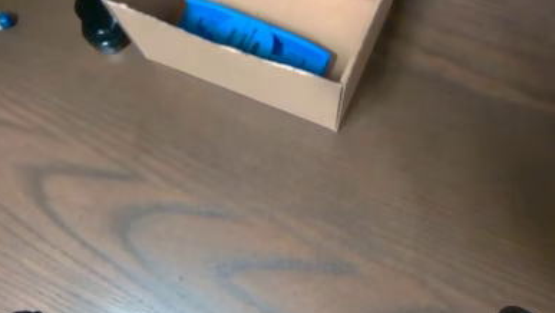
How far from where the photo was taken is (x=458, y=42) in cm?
41.9

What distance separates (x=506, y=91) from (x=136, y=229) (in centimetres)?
33.8

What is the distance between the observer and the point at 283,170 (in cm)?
40.0

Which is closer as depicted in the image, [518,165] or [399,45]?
[518,165]

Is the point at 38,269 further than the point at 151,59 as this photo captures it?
No

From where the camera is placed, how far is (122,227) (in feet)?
1.298

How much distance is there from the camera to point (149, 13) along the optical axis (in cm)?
40.3

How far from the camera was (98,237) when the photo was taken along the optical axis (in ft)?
1.296

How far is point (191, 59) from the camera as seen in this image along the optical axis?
38.6 centimetres

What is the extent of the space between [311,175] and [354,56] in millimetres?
114

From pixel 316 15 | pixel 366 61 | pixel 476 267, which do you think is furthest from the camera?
pixel 316 15

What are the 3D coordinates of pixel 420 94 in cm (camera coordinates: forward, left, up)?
(40.9, -12.4, 5.4)

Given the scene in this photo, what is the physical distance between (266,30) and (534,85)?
9.23 inches

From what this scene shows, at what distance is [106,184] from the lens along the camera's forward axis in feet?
1.335

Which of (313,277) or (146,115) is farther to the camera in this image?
(146,115)

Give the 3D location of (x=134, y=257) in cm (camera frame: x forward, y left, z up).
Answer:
(38.8, 12.2, -8.6)

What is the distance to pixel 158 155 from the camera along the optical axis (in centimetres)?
41.0

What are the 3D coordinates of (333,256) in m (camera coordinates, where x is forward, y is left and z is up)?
(0.378, -0.045, -0.081)

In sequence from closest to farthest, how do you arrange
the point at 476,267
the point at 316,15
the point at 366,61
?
the point at 476,267, the point at 366,61, the point at 316,15

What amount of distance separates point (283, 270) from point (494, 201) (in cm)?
18.0

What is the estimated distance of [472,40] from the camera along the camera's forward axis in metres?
0.419

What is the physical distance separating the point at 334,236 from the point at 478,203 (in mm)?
120

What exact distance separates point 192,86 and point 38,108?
0.488ft
